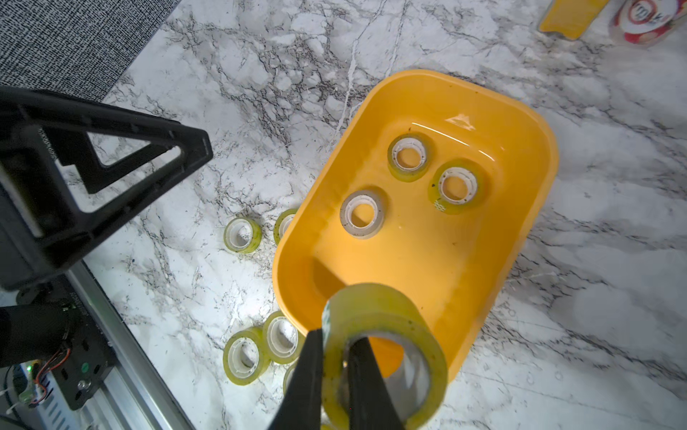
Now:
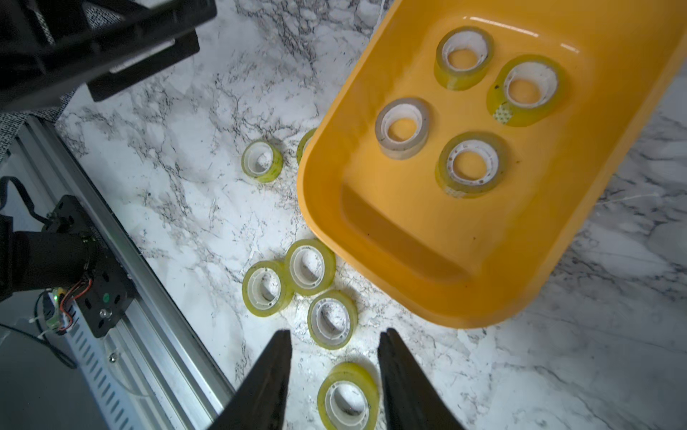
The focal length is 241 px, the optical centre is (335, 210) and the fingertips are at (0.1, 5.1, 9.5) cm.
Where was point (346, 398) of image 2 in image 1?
out of view
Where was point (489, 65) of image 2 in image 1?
[428, 166]
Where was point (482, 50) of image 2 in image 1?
[423, 153]
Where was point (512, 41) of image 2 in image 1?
[447, 145]
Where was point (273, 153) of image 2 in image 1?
[253, 228]
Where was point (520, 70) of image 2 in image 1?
[451, 171]
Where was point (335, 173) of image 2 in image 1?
[306, 252]
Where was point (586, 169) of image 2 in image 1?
[500, 252]
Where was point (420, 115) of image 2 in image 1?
[376, 205]
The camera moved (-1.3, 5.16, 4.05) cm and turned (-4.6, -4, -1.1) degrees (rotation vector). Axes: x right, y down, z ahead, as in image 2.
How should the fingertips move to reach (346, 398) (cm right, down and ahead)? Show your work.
Match in image 1: out of view, so can't triangulate
Depth by eye ≈ 21.0 cm
Right of the camera ≈ 0.9 cm
Down from the camera ≈ 15.3 cm
Offset = (right, down, depth) - fingertips = (0.9, 15.3, 21.0) - (0.1, 5.1, 9.5) = (0.8, 10.2, 11.5) cm
Between the fingers? no
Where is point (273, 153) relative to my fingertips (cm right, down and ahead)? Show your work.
Match in image 1: (253, 228)
Lens distortion: small, but non-square pixels can throw off triangulation
Depth by eye ≈ 25.0 cm
Right of the camera ≈ -6.4 cm
Down from the camera ≈ -5.5 cm
Offset = (right, down, depth) - fingertips = (-6.4, -5.5, 25.0) - (0.1, 5.1, 9.5) = (-6.5, -10.6, 15.5) cm
Between the fingers? no
